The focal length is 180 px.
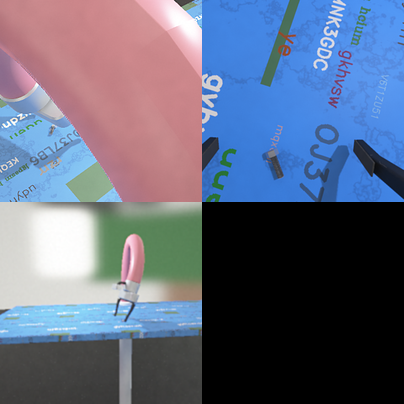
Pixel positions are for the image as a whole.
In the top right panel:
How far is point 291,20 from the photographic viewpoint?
0.563ft

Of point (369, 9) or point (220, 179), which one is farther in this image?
point (369, 9)

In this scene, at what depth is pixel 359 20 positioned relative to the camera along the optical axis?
17.8 centimetres

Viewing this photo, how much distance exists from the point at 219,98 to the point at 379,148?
5.85 inches

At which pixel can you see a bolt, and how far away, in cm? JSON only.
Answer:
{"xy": [275, 162], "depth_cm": 14.4}

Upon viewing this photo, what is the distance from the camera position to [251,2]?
0.171 m

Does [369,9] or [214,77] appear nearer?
[214,77]

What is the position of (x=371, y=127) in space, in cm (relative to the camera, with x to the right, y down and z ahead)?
(6.0, 2.4, 16.3)

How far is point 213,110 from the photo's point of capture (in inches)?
5.97

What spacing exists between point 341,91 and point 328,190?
8.7 centimetres

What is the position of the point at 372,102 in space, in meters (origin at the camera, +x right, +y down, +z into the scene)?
(0.062, 0.001, 0.167)

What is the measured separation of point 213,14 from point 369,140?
187mm

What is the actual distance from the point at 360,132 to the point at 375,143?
1.6 centimetres

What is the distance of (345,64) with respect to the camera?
0.558 ft

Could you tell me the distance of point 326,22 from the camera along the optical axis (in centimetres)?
17.5

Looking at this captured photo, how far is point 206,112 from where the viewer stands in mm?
151

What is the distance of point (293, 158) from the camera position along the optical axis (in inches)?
6.01
